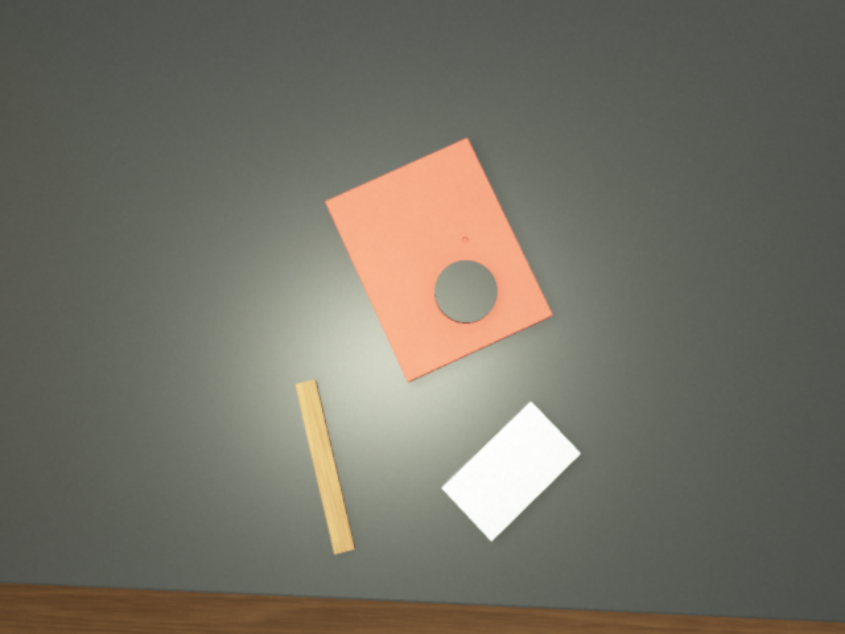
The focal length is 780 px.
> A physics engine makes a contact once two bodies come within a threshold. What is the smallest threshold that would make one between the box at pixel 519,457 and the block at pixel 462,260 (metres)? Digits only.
0.055
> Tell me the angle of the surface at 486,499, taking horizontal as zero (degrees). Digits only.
0
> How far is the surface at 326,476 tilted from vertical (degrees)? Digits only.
90
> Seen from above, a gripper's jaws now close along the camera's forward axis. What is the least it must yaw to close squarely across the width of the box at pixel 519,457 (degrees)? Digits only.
44
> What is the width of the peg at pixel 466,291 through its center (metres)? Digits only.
0.051
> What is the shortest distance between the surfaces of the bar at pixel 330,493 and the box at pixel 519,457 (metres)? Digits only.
0.079
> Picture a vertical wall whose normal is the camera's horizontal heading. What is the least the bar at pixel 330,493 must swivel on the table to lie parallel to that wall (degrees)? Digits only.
76
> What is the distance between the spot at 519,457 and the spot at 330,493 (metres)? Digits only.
0.155
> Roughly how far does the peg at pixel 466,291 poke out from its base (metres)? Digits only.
0.008
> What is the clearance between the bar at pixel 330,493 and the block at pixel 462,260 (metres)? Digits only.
0.068
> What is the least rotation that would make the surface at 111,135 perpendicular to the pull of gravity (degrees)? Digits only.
0
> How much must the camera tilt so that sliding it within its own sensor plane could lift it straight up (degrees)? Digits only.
84
